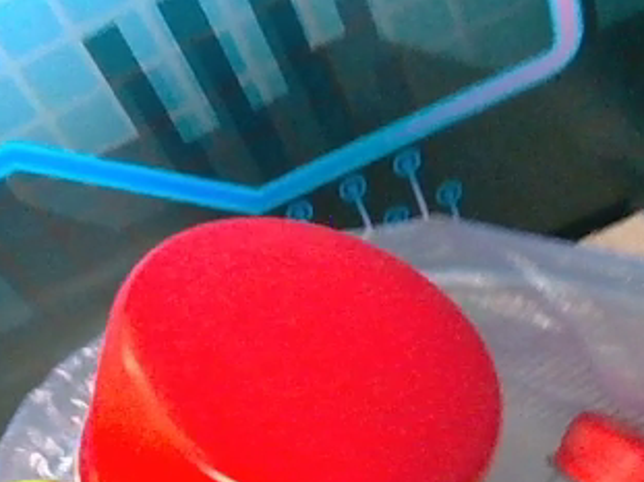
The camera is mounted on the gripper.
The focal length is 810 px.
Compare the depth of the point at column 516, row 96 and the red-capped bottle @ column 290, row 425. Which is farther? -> the point at column 516, row 96
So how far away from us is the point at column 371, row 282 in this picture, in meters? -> 0.072 m
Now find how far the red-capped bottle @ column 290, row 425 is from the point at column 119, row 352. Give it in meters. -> 0.014 m
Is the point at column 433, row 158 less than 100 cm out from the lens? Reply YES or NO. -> YES
